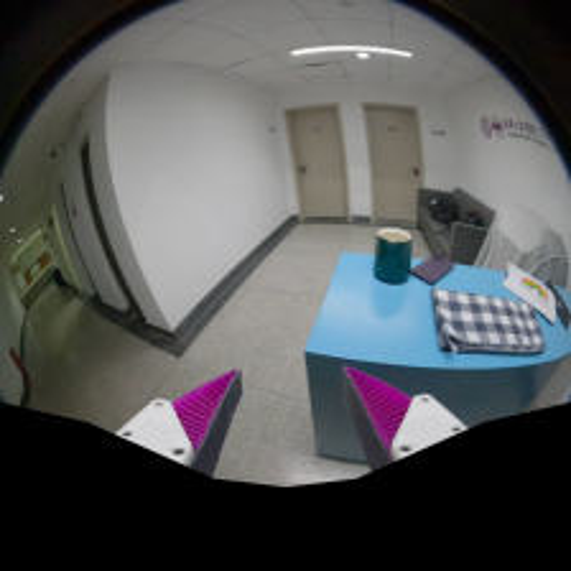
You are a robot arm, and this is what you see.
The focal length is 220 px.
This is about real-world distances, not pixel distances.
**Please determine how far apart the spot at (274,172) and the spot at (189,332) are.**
2.86 m

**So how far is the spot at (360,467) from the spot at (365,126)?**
4.22 m

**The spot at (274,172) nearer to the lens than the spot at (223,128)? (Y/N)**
N

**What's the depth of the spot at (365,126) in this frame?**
2.82 m

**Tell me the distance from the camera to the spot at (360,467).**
0.78 m

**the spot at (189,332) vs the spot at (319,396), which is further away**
The spot at (189,332)

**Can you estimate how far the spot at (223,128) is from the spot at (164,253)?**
1.64 m

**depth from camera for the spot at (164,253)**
1.64 m

